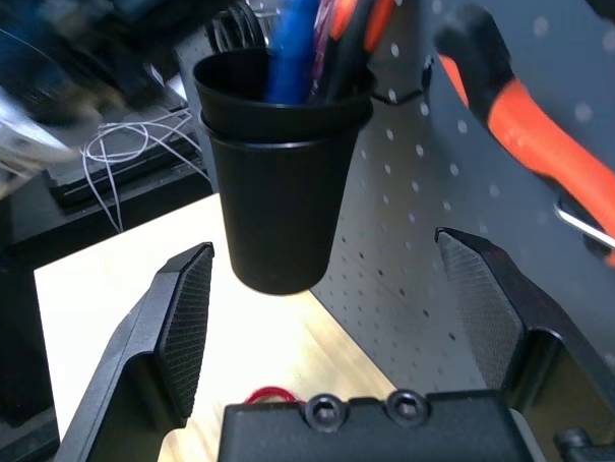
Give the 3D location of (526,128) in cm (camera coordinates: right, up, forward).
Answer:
(6.5, 3.0, 11.8)

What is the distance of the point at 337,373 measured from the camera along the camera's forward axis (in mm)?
407

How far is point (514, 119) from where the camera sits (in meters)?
0.118

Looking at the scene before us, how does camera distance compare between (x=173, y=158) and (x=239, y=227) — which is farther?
(x=173, y=158)

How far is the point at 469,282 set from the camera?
10.8cm

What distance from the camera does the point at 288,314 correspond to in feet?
1.513

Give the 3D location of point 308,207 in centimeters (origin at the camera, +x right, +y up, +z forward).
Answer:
(0.0, 1.1, 18.7)

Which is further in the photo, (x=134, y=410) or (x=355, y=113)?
(x=355, y=113)

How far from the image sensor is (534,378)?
8.4 cm

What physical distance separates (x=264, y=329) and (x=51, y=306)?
274mm

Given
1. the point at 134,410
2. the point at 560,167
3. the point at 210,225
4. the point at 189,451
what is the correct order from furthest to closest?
the point at 210,225
the point at 189,451
the point at 560,167
the point at 134,410

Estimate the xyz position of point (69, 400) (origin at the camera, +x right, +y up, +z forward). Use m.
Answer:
(-0.238, -0.170, 0.396)

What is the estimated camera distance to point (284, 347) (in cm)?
43.1

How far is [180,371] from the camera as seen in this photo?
0.092 m

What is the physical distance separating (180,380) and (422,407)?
0.056 m

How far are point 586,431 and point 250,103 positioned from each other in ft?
0.437

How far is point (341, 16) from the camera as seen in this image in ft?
0.586

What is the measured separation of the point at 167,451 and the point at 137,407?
1.108ft

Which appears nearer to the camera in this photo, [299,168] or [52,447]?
[299,168]

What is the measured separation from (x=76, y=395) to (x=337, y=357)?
0.879ft

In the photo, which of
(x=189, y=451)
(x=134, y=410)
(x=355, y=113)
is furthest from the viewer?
(x=189, y=451)

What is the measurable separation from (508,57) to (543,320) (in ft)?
0.256

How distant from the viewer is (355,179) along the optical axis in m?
0.291
